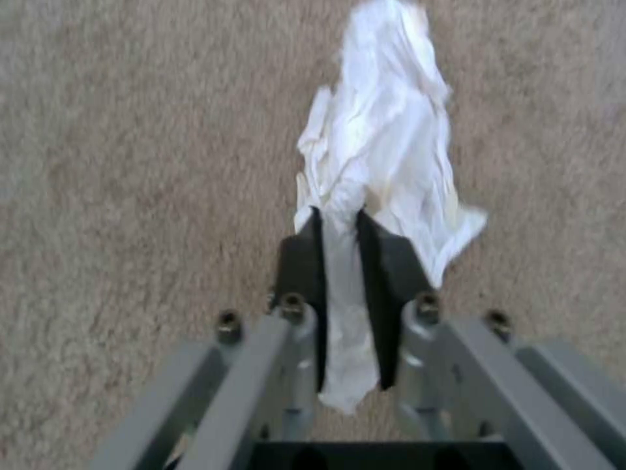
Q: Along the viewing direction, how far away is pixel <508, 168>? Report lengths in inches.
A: 6.3 inches
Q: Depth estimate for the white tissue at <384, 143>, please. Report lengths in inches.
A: 5.4 inches
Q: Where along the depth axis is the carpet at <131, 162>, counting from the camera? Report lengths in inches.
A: 5.8 inches
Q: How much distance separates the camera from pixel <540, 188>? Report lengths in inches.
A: 6.3 inches
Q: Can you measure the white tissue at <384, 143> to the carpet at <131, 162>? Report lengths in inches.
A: 4.5 inches
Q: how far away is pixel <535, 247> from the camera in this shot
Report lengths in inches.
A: 6.0 inches
